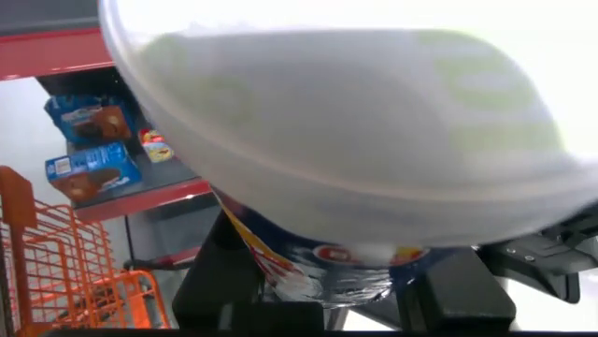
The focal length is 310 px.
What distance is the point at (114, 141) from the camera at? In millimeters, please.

594 millimeters

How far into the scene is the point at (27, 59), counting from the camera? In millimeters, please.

281 millimeters

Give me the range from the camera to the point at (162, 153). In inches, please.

23.1 inches

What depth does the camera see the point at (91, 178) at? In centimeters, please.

53.2 centimeters

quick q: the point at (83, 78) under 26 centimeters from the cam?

no

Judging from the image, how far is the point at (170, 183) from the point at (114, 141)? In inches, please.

5.2 inches

